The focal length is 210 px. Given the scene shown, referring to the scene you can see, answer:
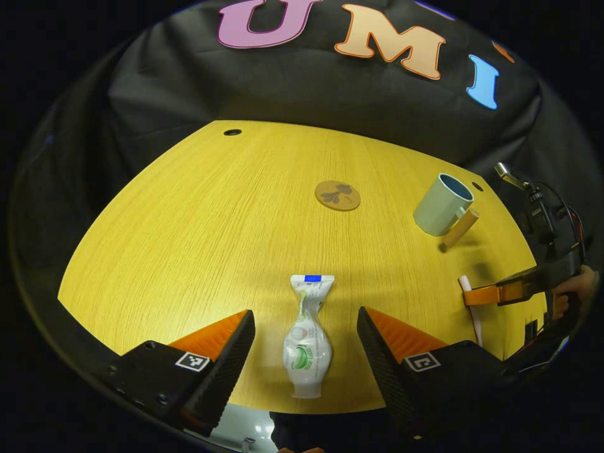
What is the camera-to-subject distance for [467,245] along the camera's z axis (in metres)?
0.295

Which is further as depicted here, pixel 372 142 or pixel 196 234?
pixel 372 142

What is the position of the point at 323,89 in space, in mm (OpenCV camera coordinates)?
(58, -452, 451)

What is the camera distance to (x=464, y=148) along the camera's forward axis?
1.632 ft

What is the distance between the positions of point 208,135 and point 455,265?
66.9 cm

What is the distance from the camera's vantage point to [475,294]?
18.7cm

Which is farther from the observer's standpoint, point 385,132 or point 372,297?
point 385,132

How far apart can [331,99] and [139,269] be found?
2.093ft

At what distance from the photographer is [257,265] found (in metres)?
0.231

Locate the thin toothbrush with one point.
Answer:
(472, 308)

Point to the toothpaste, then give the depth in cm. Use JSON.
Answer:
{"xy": [306, 340], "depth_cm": 15.3}

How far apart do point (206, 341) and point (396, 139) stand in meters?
0.716

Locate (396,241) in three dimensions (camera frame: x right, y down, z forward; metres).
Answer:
(0.144, 0.025, 0.284)

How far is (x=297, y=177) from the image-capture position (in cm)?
36.6

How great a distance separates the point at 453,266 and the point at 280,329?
0.288 metres

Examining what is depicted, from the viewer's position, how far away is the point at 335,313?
0.200 meters

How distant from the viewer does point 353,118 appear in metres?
0.522

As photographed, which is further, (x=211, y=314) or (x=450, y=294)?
(x=450, y=294)

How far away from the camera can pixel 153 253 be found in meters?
0.216
